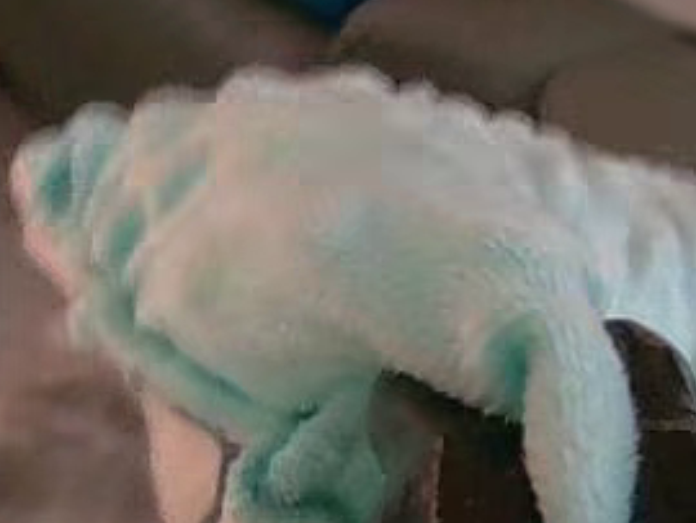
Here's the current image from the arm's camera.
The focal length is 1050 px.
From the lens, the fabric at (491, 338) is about 77 mm away.
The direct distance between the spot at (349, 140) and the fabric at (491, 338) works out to 50 mm.
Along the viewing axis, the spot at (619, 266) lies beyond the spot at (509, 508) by 61 mm.
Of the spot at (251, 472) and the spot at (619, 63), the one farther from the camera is the spot at (619, 63).
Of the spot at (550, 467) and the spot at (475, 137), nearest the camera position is the spot at (550, 467).
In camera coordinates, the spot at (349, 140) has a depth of 122 mm.
